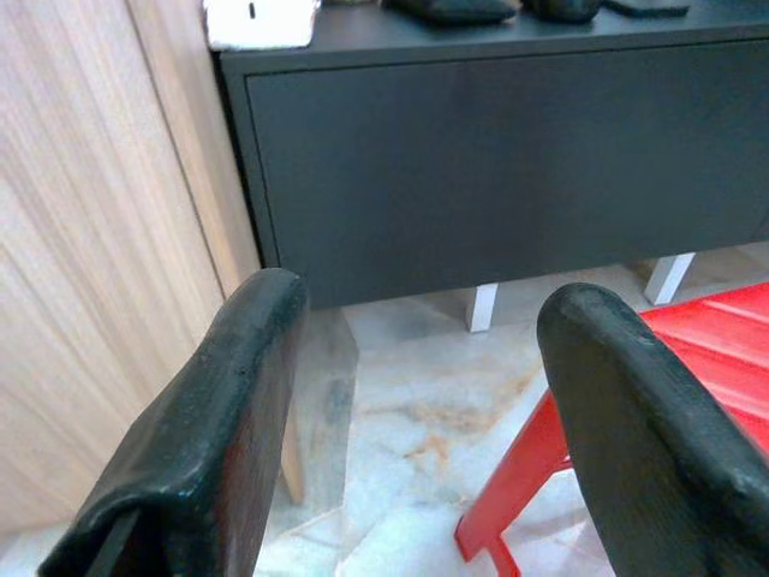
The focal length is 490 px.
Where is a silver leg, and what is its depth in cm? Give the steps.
Location: (668, 273)
Edge pixels: (655, 268), (680, 282)
Size in pixels = √((680 - 655)² + (282 - 268)²) = 29 px
True size ≈ 5.6 cm
Depth = focal length · true size / size in pixels = 490 · 5.6 / 29 = 94.6 cm
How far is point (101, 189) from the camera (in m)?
0.335
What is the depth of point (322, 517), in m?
0.717
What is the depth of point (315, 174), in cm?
55.8
